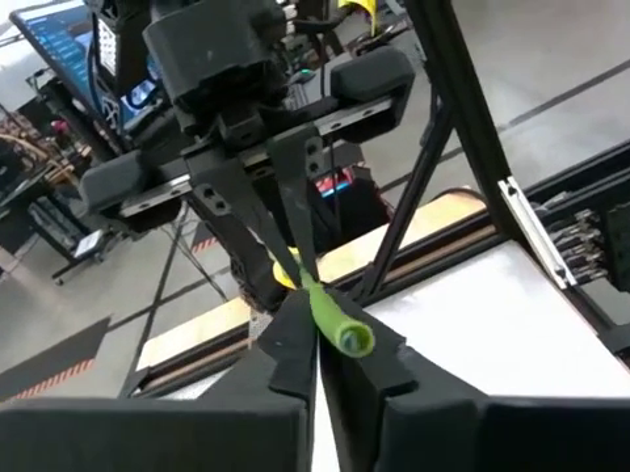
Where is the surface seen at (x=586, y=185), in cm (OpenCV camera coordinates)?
(38.6, -7.2, 63.6)

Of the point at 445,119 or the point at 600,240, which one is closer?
the point at 445,119

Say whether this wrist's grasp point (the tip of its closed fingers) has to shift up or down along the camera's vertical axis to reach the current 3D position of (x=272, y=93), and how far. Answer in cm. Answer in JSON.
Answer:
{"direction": "up", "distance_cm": 9.5}

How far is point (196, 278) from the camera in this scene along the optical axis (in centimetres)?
290.3

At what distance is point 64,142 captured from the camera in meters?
4.167

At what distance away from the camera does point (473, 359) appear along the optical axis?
0.521 metres

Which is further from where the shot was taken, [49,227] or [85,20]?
[49,227]

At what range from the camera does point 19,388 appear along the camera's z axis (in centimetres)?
295.9

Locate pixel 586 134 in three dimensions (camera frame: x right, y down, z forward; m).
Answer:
(1.247, -0.470, 2.059)

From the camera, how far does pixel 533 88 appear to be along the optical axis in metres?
2.547

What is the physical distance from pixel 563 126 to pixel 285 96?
2.355 metres

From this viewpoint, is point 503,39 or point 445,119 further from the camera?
point 503,39

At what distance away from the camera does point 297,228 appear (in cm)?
22.5

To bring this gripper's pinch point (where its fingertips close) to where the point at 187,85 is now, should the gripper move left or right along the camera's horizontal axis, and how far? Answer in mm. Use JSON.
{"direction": "left", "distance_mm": 56}

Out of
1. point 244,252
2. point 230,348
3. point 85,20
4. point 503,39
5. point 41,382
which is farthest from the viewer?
point 503,39

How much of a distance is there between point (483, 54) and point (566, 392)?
326.9 cm

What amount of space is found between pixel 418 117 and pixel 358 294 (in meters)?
2.674

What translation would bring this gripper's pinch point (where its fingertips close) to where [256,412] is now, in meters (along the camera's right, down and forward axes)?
(-0.006, -0.005, -0.075)

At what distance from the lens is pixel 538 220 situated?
21.90 inches

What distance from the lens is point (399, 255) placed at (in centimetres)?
69.0

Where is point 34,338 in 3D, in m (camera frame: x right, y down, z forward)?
(-2.462, 0.905, 3.520)

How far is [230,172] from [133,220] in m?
0.069

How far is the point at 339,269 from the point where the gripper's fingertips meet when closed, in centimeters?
64.6

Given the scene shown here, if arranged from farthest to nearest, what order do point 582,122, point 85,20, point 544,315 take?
point 582,122
point 85,20
point 544,315

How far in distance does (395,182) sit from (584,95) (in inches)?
40.88

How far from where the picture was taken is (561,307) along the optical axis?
0.514 meters

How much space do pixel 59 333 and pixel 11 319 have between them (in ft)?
4.552
